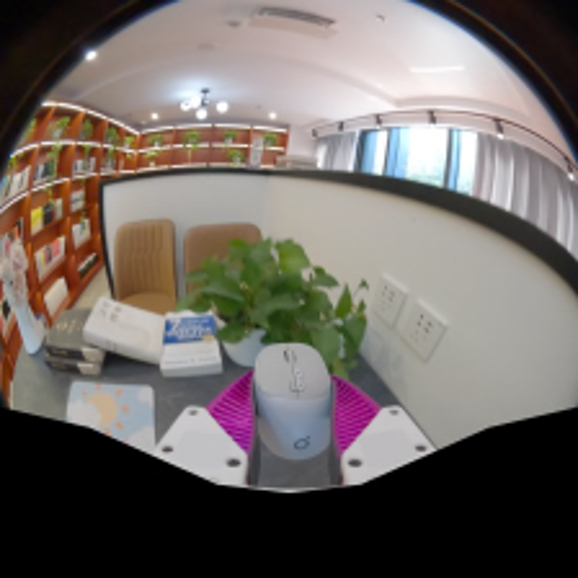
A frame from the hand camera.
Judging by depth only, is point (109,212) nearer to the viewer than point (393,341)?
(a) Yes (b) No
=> b
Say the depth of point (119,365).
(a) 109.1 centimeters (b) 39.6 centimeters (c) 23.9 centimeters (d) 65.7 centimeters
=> b
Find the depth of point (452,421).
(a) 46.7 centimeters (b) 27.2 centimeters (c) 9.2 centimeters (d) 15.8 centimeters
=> b
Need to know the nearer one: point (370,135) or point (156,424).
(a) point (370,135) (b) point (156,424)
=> b
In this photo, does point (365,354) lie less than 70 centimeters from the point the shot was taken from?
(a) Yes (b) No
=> a
